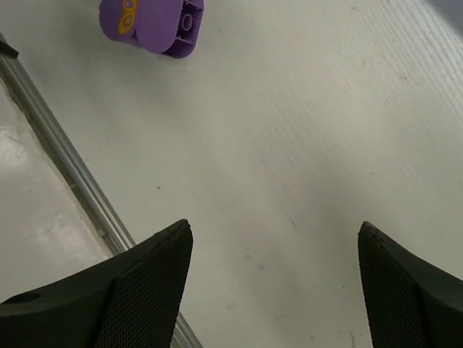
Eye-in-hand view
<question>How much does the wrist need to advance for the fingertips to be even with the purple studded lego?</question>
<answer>221 mm.</answer>
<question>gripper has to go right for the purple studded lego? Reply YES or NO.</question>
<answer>NO.</answer>
